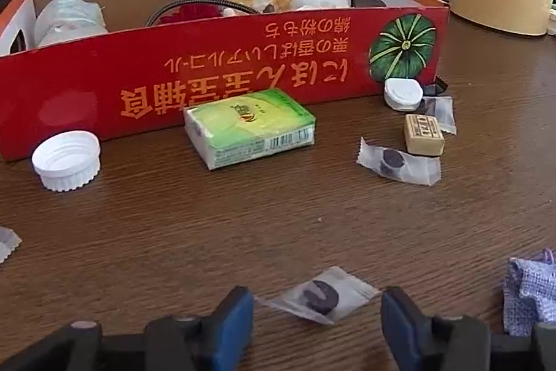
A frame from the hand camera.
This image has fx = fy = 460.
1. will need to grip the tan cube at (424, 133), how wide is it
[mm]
It measures about 26 mm.
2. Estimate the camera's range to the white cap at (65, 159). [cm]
Around 22.7 cm.
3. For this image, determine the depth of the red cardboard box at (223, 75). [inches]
Estimated at 11.0 in.
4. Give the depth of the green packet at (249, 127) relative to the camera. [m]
It's about 0.254 m away.
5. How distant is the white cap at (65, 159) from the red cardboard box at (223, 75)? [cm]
It comes to 11.1 cm.
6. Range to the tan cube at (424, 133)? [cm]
Estimated at 28.1 cm.
